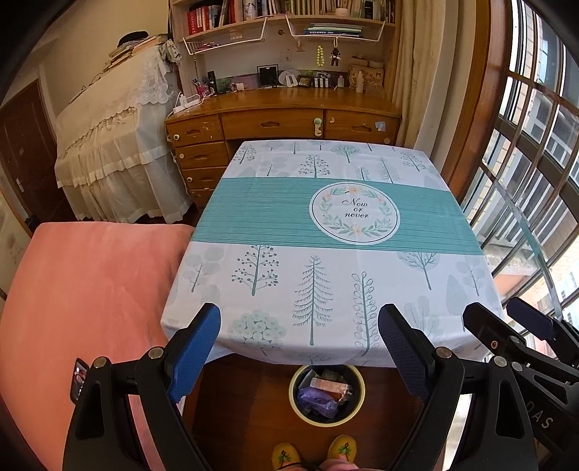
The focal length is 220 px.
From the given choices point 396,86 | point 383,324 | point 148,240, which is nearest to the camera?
point 383,324

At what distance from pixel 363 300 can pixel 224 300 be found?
9.42 inches

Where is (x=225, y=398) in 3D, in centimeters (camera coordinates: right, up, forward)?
(-33.6, -68.8, 81.0)

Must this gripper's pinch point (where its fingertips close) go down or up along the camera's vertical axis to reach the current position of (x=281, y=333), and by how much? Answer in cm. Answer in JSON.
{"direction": "down", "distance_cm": 9.8}

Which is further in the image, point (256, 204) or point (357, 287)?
point (256, 204)

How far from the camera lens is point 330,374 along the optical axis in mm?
736

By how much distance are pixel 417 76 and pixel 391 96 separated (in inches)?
12.90

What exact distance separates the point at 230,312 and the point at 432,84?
964mm

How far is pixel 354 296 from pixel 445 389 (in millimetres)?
318

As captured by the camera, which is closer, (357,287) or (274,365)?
(357,287)

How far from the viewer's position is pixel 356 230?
1.497 ft

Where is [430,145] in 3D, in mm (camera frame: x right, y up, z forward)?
(584, 460, 775)

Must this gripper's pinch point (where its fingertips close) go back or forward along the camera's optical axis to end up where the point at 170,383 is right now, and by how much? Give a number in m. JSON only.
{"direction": "back", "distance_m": 0.073}

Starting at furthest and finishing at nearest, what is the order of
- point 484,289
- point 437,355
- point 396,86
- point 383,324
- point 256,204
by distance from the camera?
point 396,86, point 256,204, point 484,289, point 383,324, point 437,355

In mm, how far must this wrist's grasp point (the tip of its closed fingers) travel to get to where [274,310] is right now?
236

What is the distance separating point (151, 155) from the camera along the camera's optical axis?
3.360ft

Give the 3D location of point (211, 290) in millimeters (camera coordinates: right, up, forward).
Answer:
(-160, -76, 378)

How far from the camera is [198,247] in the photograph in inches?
17.44

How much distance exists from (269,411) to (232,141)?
4.464 feet

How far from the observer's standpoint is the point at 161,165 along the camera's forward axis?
3.716 feet

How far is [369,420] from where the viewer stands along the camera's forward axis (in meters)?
0.711

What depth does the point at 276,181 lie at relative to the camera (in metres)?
0.577

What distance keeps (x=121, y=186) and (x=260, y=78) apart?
1.210 meters

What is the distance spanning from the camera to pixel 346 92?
3.348 ft

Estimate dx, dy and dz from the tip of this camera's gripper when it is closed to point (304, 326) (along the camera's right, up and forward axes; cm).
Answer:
(1.0, -8.8, 20.4)

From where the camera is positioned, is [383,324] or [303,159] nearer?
[383,324]

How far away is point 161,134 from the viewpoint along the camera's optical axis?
3.391 feet
